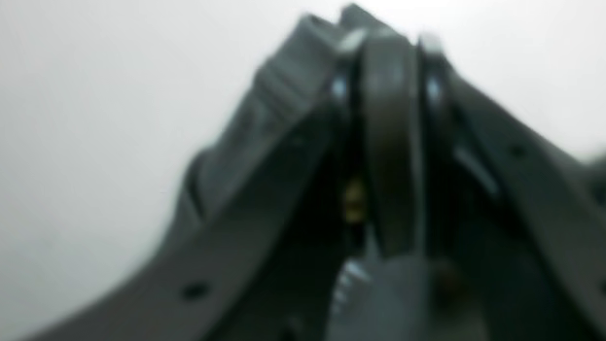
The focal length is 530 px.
Prompt: Please report the distance between the lens and the point at [76, 153]. (in cm) Round it. Leave out the unit.
Response: 24

Prompt: Can you tell me which is farther away, the point at [544, 169] or the point at [159, 110]?
Response: point at [159, 110]

Prompt: How far back from the lens is the point at [147, 188]? (in cm) Round it. Leave out the unit.
Response: 22

Prompt: how far is it the point at [147, 188] to the point at [31, 16]
(in cm) Round it. Leave out the unit.
Response: 9

Prompt: the point at [572, 218] or the point at [37, 57] nearer to camera
Response: point at [572, 218]

Prompt: So how far away from us is the point at [31, 16] in this picture? (in cm) Round it. Leave out the unit.
Response: 25

